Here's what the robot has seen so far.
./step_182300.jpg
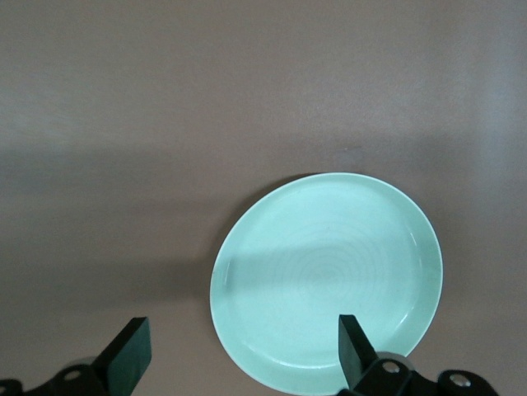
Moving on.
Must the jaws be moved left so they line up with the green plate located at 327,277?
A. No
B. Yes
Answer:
A. No
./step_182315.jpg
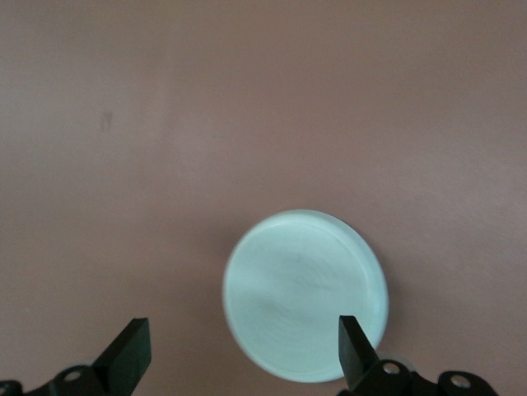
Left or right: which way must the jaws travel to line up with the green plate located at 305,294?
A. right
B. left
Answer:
A. right
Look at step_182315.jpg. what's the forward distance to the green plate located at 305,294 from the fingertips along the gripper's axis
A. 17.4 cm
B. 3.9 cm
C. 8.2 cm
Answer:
A. 17.4 cm
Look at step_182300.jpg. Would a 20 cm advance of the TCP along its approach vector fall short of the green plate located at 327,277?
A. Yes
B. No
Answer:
B. No
